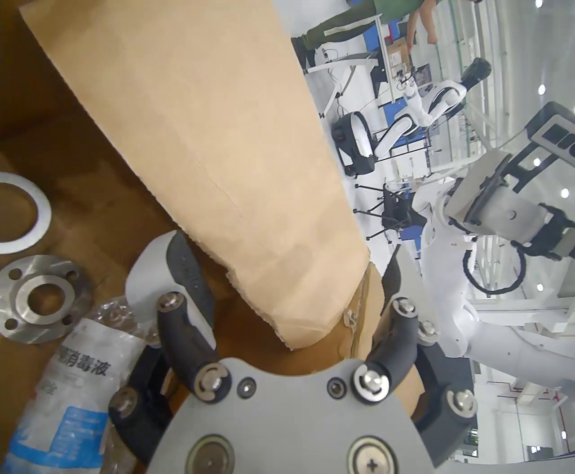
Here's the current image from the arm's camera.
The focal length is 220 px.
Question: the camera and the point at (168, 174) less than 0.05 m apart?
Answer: no

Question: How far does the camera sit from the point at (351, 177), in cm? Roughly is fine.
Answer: Approximately 281 cm.

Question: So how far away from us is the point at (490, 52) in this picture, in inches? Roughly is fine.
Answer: Looks like 146 in.

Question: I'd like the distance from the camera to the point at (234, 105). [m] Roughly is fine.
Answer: It's 0.10 m away.

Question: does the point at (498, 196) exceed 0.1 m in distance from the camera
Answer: yes

